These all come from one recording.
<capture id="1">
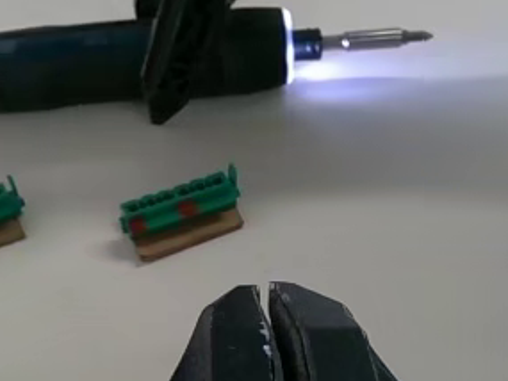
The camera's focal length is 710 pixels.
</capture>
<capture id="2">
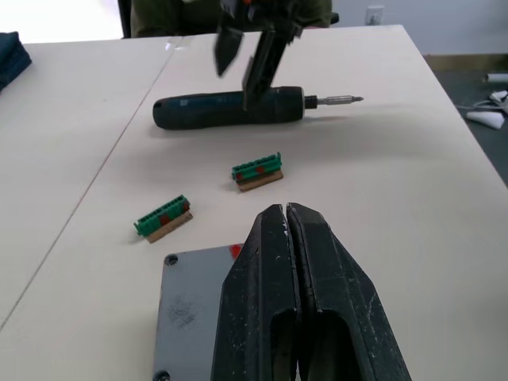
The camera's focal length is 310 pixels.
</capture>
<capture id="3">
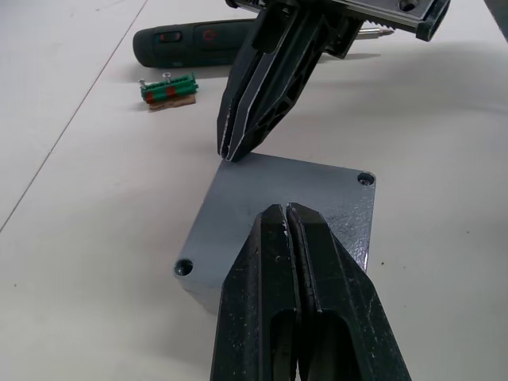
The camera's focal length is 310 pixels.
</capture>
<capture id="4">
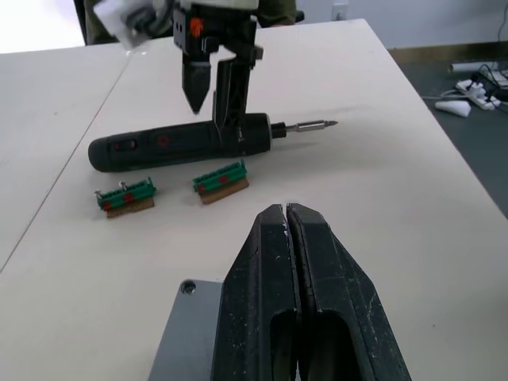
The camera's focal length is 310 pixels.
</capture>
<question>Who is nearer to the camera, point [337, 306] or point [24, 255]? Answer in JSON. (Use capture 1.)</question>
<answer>{"estimate": "point [337, 306]"}</answer>
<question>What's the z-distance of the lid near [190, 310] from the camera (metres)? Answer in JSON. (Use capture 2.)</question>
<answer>{"estimate_m": 0.159}</answer>
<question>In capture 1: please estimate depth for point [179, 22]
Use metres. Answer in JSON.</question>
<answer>{"estimate_m": 0.292}</answer>
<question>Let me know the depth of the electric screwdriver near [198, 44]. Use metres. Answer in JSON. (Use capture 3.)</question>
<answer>{"estimate_m": 0.291}</answer>
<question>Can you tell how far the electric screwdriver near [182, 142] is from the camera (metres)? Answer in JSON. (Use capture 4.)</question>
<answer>{"estimate_m": 0.292}</answer>
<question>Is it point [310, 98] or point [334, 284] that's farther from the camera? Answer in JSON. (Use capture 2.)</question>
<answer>{"estimate": "point [310, 98]"}</answer>
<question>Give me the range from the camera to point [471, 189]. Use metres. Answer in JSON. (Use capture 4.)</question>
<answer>{"estimate_m": 0.256}</answer>
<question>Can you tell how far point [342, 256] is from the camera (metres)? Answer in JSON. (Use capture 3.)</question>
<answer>{"estimate_m": 0.069}</answer>
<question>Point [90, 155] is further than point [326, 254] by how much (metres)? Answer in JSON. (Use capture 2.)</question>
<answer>{"estimate_m": 0.288}</answer>
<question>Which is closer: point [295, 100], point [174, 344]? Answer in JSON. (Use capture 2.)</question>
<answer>{"estimate": "point [174, 344]"}</answer>
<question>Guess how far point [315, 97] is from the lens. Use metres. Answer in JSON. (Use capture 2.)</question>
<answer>{"estimate_m": 0.359}</answer>
